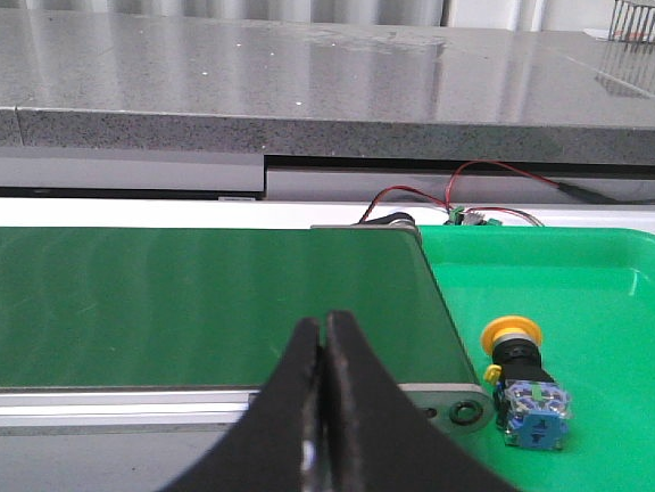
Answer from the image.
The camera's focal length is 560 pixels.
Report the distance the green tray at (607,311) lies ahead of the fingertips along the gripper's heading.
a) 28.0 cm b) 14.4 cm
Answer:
a)
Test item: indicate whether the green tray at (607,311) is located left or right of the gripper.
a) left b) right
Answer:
b)
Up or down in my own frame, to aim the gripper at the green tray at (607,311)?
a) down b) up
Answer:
a)
